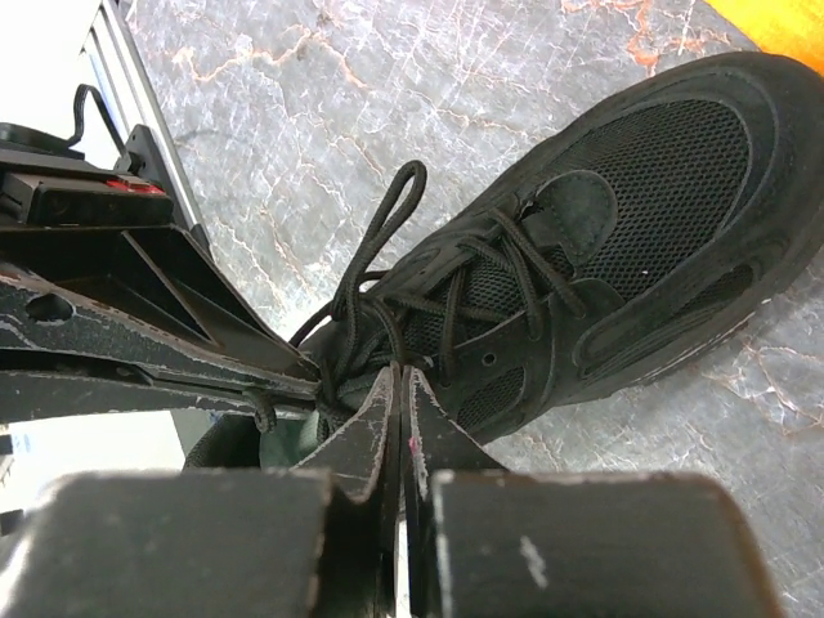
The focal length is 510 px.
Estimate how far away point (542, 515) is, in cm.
3.3
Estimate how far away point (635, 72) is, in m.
0.217
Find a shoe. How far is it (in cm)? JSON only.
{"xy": [622, 250], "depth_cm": 14.9}
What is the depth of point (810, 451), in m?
0.175
